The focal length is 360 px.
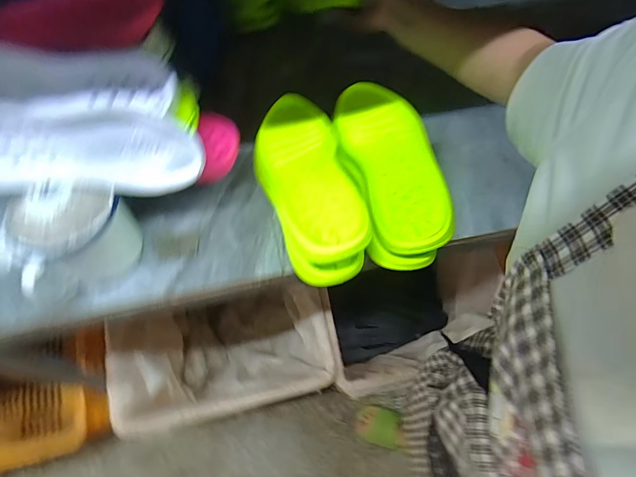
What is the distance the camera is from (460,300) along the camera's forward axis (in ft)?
3.492

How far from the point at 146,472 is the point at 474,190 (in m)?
1.220

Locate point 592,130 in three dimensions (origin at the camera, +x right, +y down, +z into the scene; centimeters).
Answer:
(18.8, -7.6, 25.4)

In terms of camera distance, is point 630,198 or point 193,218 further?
point 193,218

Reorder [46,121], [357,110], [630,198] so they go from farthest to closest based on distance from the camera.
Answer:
1. [357,110]
2. [46,121]
3. [630,198]

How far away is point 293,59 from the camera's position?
64.2 cm

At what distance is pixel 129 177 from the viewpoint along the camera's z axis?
387 millimetres

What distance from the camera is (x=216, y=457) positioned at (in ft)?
3.713

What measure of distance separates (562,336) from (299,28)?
0.603 meters

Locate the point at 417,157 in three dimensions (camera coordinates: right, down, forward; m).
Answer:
(0.126, -0.106, 0.462)

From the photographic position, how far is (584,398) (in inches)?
7.95

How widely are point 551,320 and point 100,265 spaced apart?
0.441 m

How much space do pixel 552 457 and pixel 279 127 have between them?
0.449 m

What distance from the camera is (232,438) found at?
1158 mm

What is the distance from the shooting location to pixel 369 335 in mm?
1121

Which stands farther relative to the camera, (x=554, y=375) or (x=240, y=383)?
(x=240, y=383)

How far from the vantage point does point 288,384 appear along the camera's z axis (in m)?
0.781

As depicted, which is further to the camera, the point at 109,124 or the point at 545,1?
the point at 545,1

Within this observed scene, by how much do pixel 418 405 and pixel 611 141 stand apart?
0.597m

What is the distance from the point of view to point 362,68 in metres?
0.622

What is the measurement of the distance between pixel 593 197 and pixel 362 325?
945 mm

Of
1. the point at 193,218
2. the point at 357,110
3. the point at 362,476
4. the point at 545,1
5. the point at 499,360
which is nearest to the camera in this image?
the point at 499,360

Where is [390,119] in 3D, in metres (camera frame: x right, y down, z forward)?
(0.101, -0.171, 0.507)
